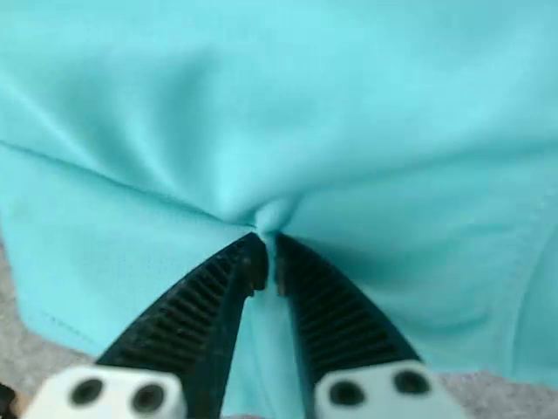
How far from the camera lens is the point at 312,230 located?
12.4cm

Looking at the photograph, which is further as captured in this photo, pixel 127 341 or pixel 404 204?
pixel 404 204

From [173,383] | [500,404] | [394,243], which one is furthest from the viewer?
[500,404]

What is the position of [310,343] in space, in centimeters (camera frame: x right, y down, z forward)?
(0.8, 3.1, 8.8)

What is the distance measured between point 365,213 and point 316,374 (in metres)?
0.053

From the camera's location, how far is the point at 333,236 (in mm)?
123

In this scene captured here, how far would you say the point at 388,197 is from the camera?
0.116 m

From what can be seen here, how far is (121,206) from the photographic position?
129mm

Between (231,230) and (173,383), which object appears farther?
(231,230)

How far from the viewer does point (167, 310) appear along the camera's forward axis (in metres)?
0.096

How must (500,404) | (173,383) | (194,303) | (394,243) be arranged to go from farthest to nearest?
(500,404) > (394,243) > (194,303) > (173,383)

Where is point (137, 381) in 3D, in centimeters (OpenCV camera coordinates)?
(-2.6, 3.3, 7.5)

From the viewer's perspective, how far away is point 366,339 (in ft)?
0.287

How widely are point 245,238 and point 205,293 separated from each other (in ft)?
0.082

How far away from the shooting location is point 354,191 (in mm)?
116

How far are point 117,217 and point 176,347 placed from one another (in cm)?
5.9

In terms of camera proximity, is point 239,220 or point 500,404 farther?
point 500,404

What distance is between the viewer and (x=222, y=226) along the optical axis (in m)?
0.126

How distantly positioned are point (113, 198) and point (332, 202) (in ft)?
0.231

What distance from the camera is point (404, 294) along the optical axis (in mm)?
127

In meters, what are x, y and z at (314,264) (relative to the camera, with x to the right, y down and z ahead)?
(0.011, 0.017, 0.111)

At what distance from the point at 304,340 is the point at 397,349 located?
0.065 feet

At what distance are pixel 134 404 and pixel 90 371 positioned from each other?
0.012 m
